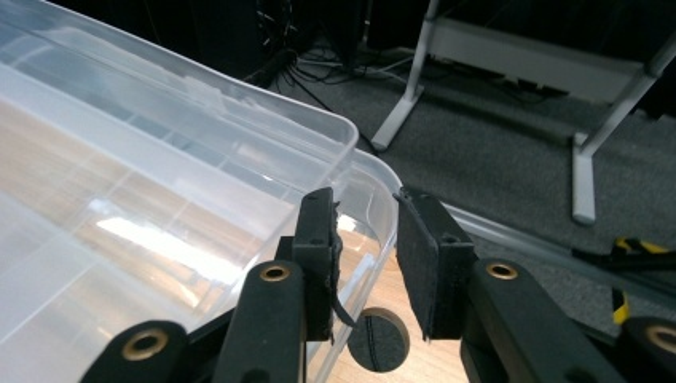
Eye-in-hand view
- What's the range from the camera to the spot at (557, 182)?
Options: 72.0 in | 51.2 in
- 51.2 in
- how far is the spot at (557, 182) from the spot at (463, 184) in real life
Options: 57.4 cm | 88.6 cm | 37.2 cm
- 37.2 cm
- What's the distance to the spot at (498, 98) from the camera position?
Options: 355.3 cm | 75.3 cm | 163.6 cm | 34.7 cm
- 163.6 cm
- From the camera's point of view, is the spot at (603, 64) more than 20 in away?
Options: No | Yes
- Yes
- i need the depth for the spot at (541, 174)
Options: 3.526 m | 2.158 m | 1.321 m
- 1.321 m
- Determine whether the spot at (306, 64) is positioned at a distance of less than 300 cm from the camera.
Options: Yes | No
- Yes
